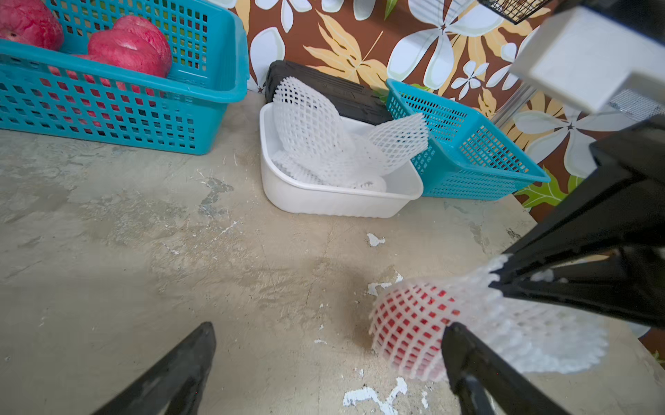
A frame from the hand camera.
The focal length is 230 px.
the white tub at pixel (342, 201) vs the netted apple at pixel (410, 323) nearer	netted apple
camera proximity the surface at (320, 105) vs the surface at (356, 378)	surface at (356, 378)
camera depth of the surface at (307, 253) (cm)	28.2
measured depth of the surface at (134, 248) (cm)	21.4
sensor-to-surface at (523, 264) distance (cm)	12.3
the netted apple at pixel (410, 323)–the white tub at pixel (342, 201) distance (cm)	16.1
camera range to the surface at (83, 105) (cm)	22.0
d(the surface at (356, 378), the surface at (523, 264)) (cm)	17.6
